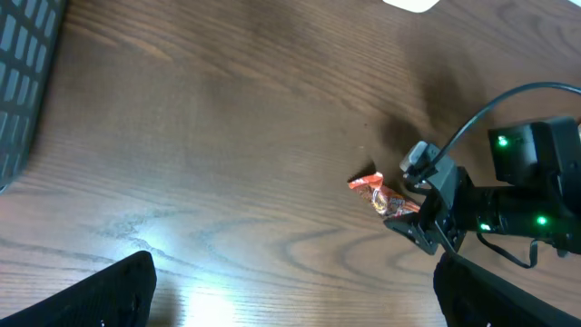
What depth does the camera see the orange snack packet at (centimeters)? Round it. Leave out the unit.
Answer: 46
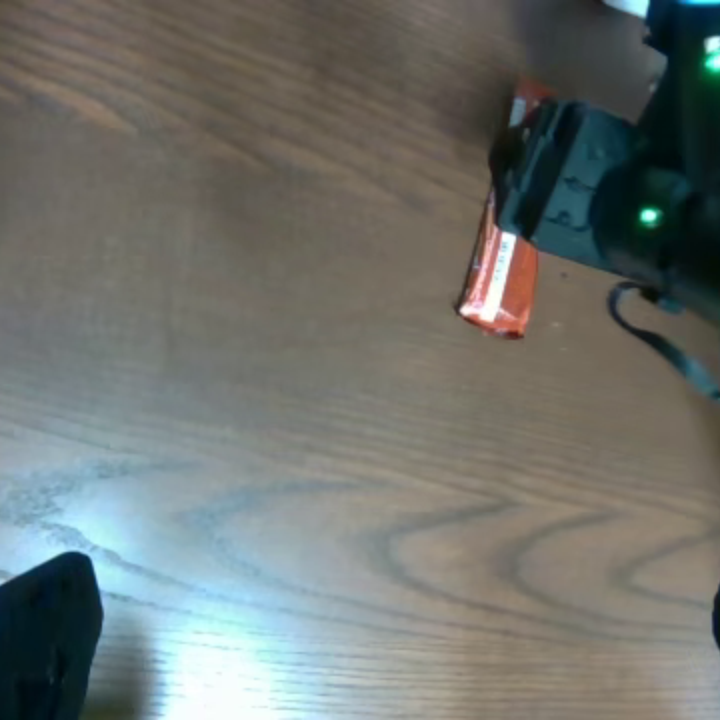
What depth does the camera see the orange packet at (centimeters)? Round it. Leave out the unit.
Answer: 44
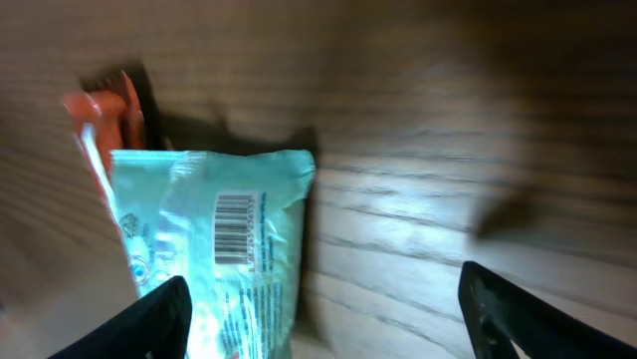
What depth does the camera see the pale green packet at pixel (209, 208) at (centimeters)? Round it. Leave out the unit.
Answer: 11
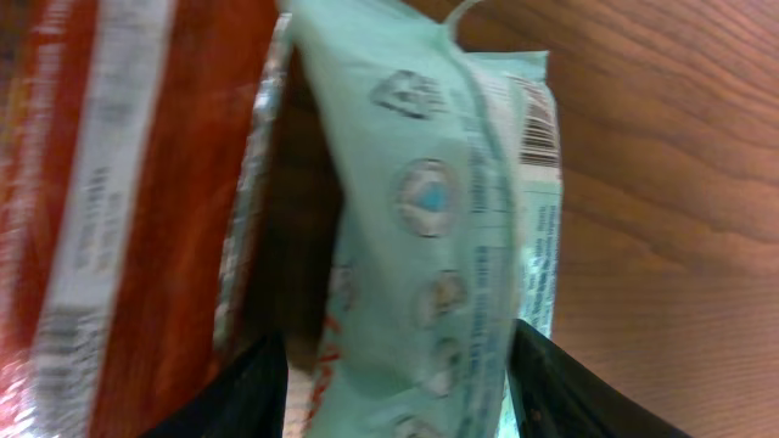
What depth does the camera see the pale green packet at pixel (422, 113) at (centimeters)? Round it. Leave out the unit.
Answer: 8
